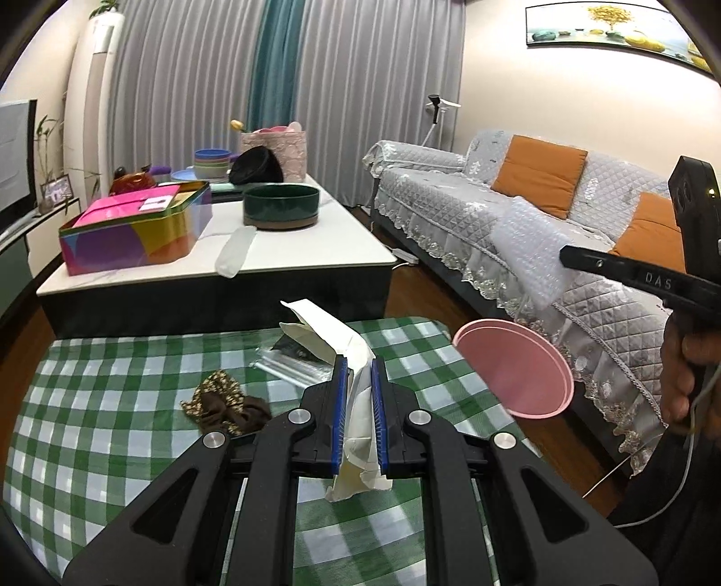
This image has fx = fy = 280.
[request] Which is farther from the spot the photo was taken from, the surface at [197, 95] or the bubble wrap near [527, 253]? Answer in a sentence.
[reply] Looking at the surface at [197, 95] and the bubble wrap near [527, 253], the one further back is the surface at [197, 95].
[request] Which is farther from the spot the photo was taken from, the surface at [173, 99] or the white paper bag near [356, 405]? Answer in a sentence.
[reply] Looking at the surface at [173, 99] and the white paper bag near [356, 405], the one further back is the surface at [173, 99].
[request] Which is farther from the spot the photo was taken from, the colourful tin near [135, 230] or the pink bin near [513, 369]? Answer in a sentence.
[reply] Looking at the colourful tin near [135, 230] and the pink bin near [513, 369], the one further back is the pink bin.
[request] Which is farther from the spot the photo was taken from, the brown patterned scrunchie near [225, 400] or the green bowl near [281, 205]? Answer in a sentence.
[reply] Looking at the brown patterned scrunchie near [225, 400] and the green bowl near [281, 205], the one further back is the green bowl.
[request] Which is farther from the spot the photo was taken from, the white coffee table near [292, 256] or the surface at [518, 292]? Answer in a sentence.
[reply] Looking at the white coffee table near [292, 256] and the surface at [518, 292], the one further back is the surface at [518, 292].
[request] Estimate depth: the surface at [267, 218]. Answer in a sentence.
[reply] Relative to the camera, the surface at [267, 218] sits at a depth of 431 millimetres.
